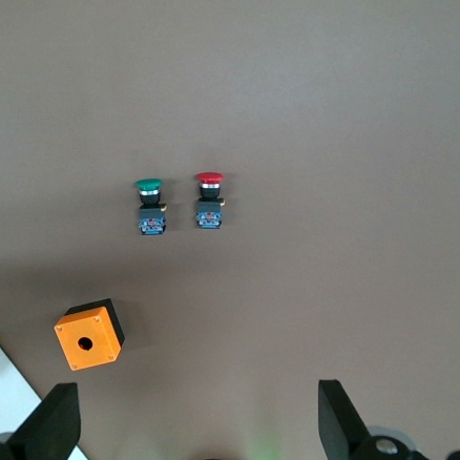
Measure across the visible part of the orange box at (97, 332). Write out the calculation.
True size: about 8.9 cm
Endpoints: (61, 345), (119, 325)
Apparent size = sqrt((119 - 61)^2 + (345 - 325)^2) = 61 px
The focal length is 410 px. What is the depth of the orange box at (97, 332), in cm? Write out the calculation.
Distance from the camera = focal length * true size / apparent size = 410 * 8.9 / 61 = 59.8 cm
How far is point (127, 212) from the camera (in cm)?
61.7
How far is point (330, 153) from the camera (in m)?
0.60
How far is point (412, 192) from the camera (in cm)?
61.3
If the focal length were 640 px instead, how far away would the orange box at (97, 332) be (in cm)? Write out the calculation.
Distance from the camera = focal length * true size / apparent size = 640 * 8.9 / 61 = 93.4 cm
